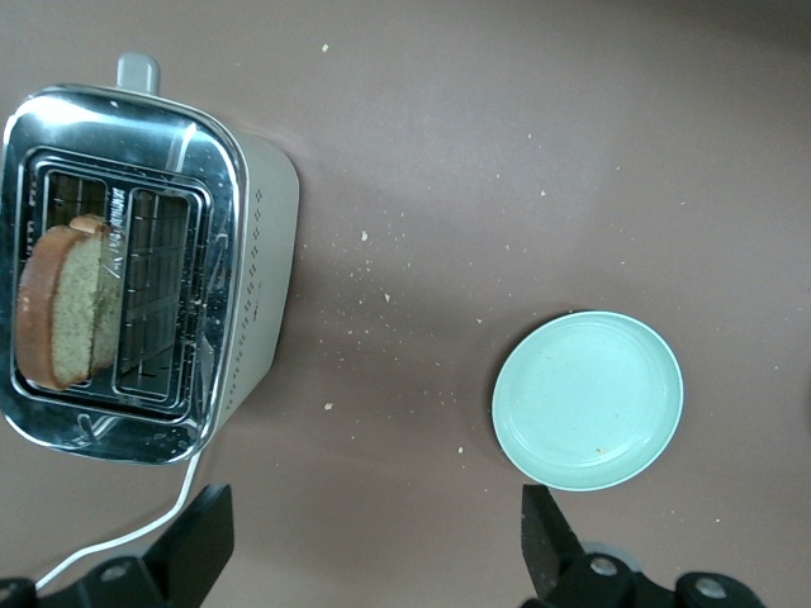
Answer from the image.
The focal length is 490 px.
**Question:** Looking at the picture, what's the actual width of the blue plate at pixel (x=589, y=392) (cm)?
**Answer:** approx. 19.9 centimeters

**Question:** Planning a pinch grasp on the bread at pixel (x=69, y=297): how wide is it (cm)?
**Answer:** approx. 5.8 centimeters

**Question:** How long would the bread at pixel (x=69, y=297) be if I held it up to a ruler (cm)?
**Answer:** approx. 10.5 centimeters

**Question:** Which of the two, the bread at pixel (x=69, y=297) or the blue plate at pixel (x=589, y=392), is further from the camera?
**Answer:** the blue plate

